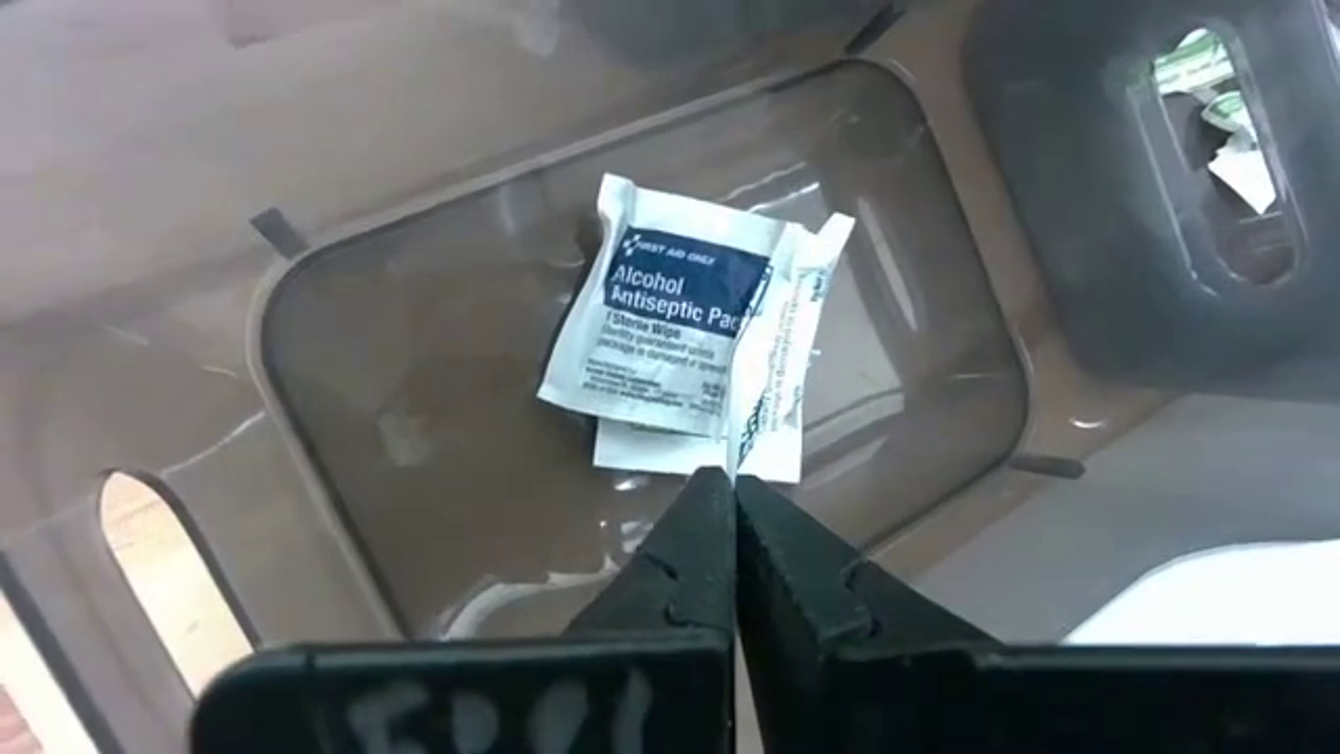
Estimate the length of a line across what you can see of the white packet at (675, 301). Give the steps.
Actual size ≈ 4.8 cm
Opposite edges: (638, 423), (706, 203)
Size in the image = √((706 - 638)² + (423 - 203)²) = 230 px
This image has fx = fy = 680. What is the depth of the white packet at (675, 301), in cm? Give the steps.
Depth = focal length · actual size / size in the image = 680 · 4.8 / 230 = 14.2 cm
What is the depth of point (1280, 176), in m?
0.131
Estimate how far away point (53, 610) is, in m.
0.125
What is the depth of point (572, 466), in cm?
15.5
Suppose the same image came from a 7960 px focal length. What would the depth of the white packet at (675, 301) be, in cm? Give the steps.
Depth = focal length · actual size / size in the image = 7960 · 4.8 / 230 = 166.1 cm
